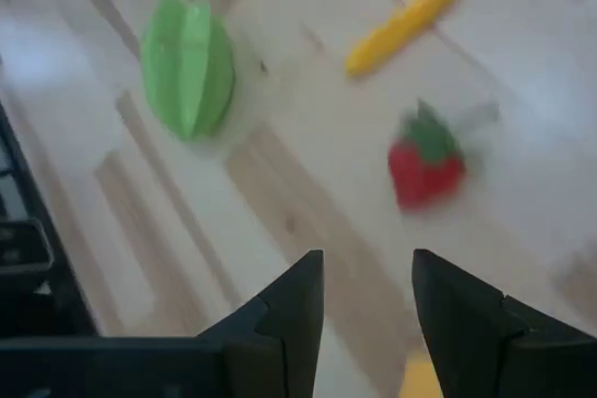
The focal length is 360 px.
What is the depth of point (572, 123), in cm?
14.6
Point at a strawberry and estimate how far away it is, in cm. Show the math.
Position in the image: (425, 166)
Opposite edges: (388, 162), (457, 145)
Size in the image = √((457 - 388)² + (162 - 145)²) = 71 px
True size ≈ 2.7 cm
Depth = focal length · true size / size in the image = 360 · 2.7 / 71 = 13.7 cm
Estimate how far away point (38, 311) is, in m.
0.254
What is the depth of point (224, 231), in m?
0.206
